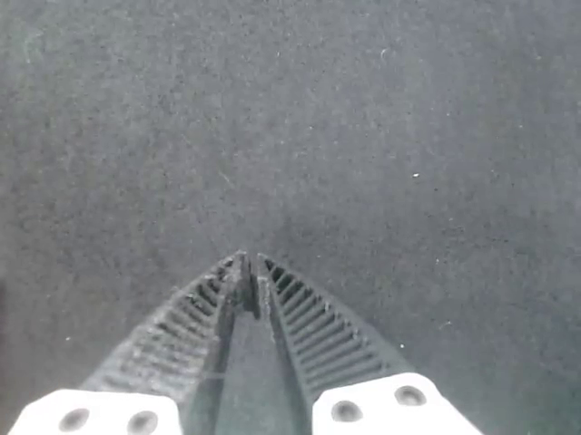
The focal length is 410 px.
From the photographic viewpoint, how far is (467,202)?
15.1 cm

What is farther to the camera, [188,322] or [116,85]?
[116,85]

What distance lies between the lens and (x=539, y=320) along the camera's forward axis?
0.491 ft

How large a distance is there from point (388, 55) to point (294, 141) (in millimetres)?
47

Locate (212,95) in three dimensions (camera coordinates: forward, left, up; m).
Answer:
(0.150, 0.026, 0.041)

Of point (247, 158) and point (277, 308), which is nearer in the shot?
point (277, 308)

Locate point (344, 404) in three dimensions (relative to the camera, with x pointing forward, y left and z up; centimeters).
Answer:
(7.5, -1.1, -3.6)

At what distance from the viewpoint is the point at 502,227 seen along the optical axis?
0.15m

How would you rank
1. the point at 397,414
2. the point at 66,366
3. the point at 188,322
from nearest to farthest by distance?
the point at 397,414 → the point at 188,322 → the point at 66,366

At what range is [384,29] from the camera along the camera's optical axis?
0.15m

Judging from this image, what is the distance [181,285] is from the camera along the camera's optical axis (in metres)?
0.15

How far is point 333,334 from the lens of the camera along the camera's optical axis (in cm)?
9.2

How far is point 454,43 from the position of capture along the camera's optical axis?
154 mm

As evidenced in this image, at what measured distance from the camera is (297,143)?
0.15 m

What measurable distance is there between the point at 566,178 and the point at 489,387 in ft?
0.27

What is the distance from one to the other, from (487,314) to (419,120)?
2.94 inches

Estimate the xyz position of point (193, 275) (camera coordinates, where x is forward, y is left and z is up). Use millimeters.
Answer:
(147, 32, -24)

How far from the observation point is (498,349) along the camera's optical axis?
0.15 metres

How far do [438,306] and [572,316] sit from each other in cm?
5.0

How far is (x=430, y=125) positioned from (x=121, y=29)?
11.8 cm

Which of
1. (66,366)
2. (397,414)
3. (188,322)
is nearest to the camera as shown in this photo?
(397,414)

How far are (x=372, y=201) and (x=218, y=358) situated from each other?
83 millimetres

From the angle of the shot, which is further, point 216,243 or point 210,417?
point 216,243
